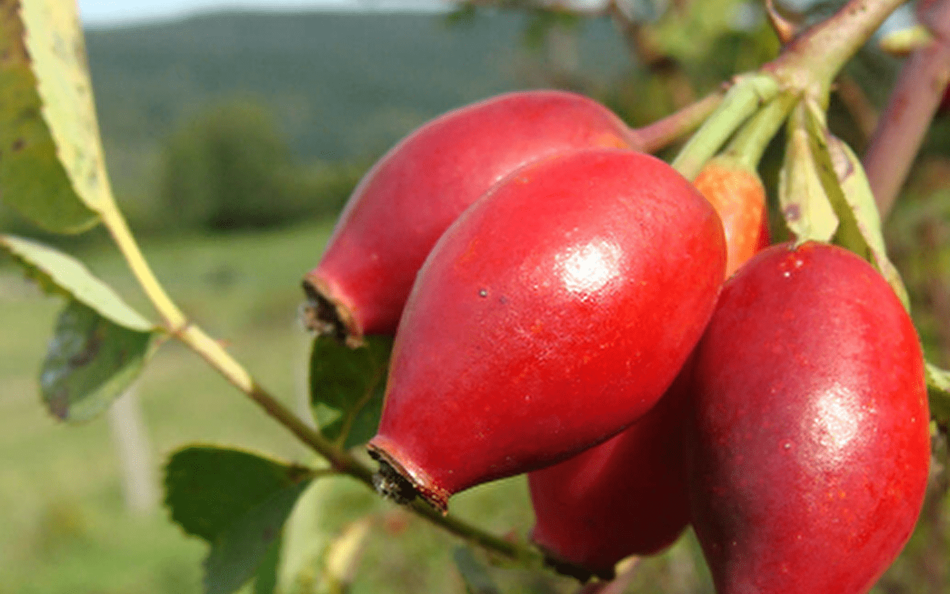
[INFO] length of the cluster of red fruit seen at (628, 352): 3 cm
